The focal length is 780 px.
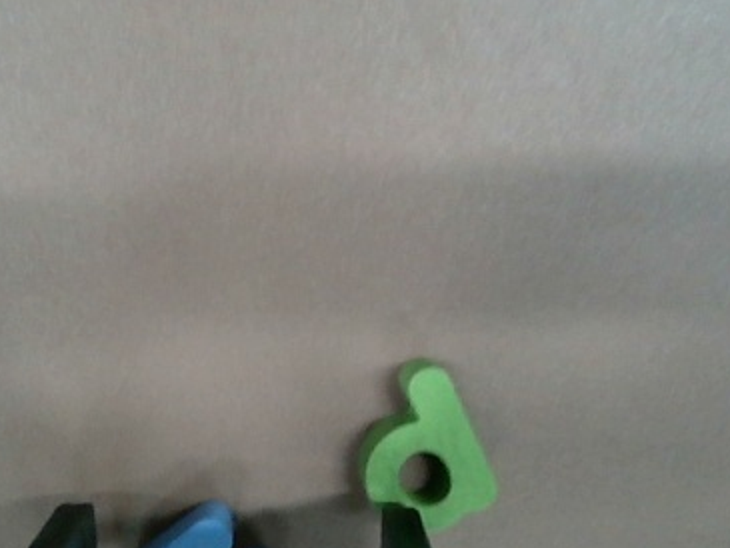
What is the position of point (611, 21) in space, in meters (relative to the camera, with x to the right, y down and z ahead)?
(0.046, -0.048, 0.152)

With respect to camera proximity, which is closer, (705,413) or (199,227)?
(199,227)

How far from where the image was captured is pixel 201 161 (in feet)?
0.472

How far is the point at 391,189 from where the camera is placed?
0.494 feet

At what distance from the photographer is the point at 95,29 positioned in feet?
0.448

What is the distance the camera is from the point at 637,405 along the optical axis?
16.7 cm

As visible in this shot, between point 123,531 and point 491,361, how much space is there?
82mm

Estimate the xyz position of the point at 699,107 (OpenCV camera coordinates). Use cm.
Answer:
(6.4, -3.3, 15.8)

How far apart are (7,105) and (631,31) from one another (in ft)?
0.387

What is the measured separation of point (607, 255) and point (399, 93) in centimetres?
5.3

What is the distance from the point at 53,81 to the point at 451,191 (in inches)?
3.05

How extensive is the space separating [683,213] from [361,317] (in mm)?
67

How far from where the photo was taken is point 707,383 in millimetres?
168

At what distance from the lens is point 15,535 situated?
150 mm

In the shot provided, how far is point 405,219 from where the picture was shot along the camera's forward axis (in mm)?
152

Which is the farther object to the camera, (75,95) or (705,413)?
(705,413)

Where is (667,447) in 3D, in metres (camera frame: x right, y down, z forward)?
(0.063, 0.036, 0.169)

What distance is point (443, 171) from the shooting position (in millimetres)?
152

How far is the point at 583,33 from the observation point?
152mm

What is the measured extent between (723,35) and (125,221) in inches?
4.73

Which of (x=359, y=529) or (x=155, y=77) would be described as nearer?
(x=155, y=77)
